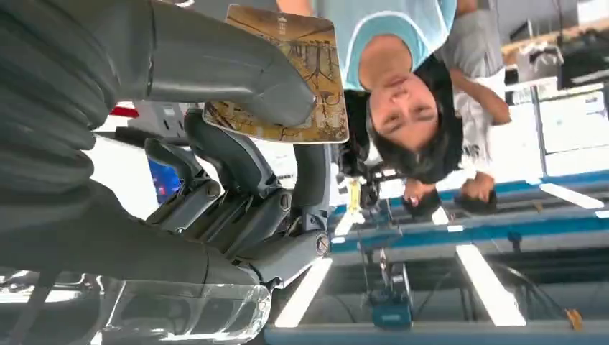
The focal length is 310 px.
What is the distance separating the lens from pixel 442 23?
29.26 inches

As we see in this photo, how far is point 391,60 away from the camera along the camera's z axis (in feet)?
2.408
